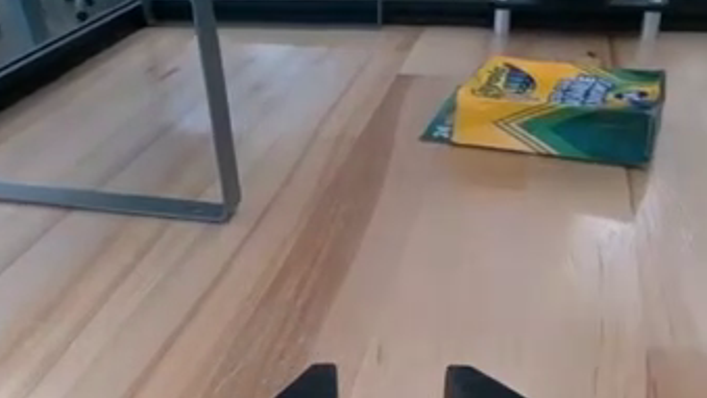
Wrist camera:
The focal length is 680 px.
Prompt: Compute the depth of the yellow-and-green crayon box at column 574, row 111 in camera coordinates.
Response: Roughly 331 millimetres.

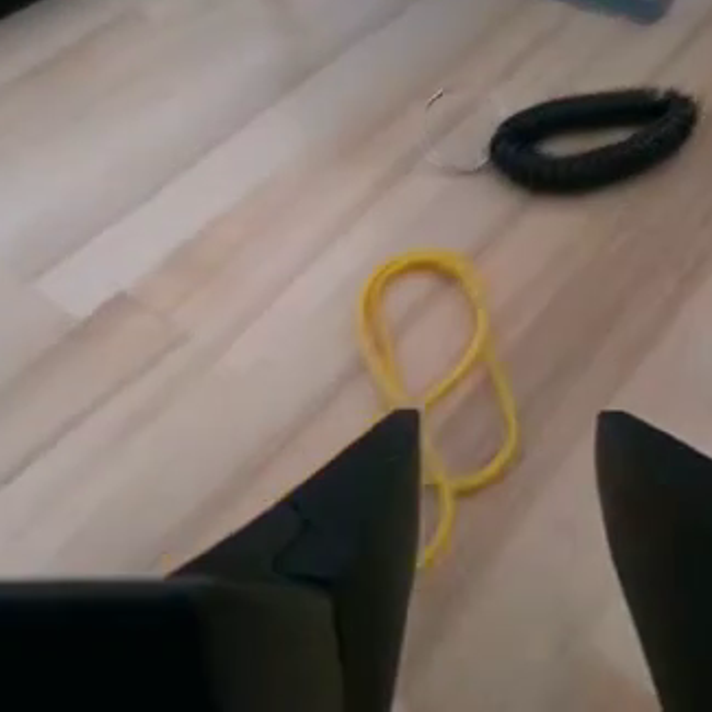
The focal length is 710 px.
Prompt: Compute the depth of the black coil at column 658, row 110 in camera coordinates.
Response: Roughly 205 millimetres.

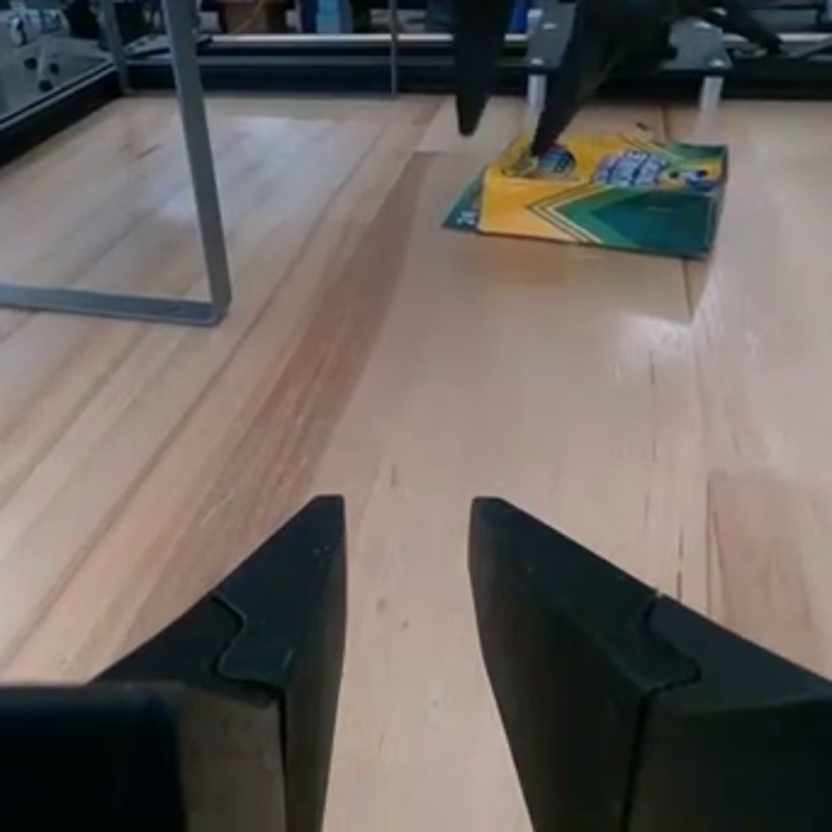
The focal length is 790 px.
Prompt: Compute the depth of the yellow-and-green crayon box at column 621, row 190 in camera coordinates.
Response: Roughly 335 millimetres.

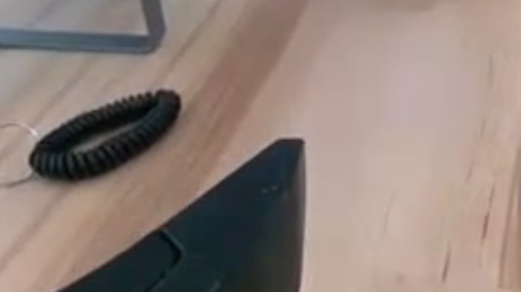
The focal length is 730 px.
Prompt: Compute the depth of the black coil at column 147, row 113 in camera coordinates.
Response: Roughly 301 millimetres.

